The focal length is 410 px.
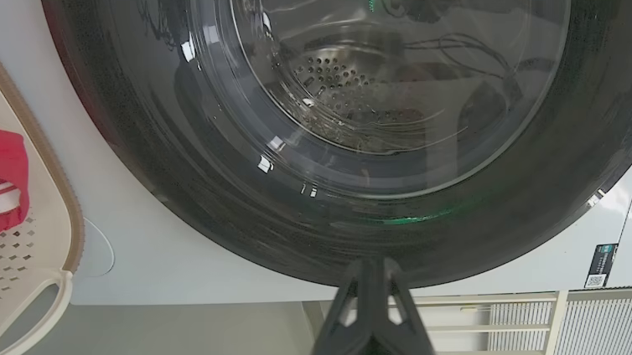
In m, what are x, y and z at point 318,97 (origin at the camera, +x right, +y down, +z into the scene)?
(0.003, -0.074, 0.389)

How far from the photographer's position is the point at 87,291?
0.532m

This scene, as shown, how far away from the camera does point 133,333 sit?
705mm

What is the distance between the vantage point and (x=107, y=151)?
0.420 m

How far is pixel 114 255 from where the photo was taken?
19.27 inches

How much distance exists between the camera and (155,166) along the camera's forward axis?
1.245ft

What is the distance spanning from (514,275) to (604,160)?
0.173 meters

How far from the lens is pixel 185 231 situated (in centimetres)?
45.6

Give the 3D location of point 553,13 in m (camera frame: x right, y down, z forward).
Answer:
(0.185, -0.129, 0.298)

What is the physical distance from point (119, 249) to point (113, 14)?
26.7cm

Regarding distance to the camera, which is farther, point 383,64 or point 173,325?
point 173,325

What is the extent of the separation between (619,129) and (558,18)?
0.099m

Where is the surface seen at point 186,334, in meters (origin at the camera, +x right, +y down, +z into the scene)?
(-0.255, 0.316, 0.853)

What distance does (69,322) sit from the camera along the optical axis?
58.9cm

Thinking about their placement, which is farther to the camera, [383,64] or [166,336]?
[166,336]

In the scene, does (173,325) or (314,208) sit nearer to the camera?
(314,208)

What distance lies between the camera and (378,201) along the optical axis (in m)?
0.385

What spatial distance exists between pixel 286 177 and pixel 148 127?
120 millimetres

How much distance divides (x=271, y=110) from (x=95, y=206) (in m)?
0.216

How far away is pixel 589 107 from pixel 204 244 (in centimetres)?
39.5

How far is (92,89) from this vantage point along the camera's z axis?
1.156 feet
